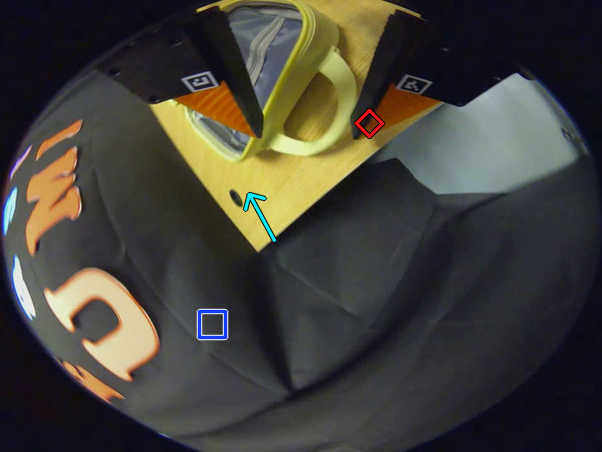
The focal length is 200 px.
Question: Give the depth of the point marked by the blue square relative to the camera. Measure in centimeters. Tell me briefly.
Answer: Close to 42.6 cm.

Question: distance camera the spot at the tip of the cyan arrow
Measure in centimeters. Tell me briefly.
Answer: Looks like 45.7 cm.

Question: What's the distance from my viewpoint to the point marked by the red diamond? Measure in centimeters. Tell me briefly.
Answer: 11.0 cm from the camera.

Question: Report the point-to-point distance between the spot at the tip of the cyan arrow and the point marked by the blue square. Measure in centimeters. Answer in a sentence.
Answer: My estimate is 39.1 cm.

